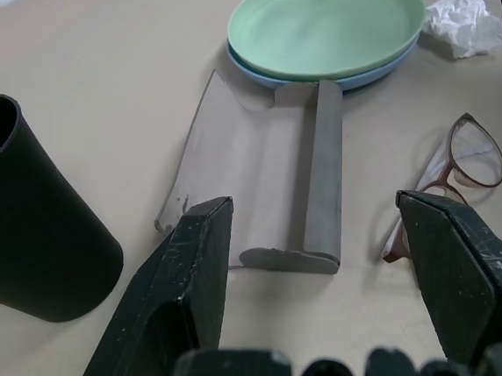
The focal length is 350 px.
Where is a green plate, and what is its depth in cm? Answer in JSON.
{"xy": [301, 30], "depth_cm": 35.2}
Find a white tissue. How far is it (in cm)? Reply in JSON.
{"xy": [459, 20], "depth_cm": 31.9}
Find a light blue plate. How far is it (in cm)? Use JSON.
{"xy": [360, 80], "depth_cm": 27.0}
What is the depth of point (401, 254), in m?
0.184
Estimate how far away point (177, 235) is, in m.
0.073
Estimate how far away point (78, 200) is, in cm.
18.3
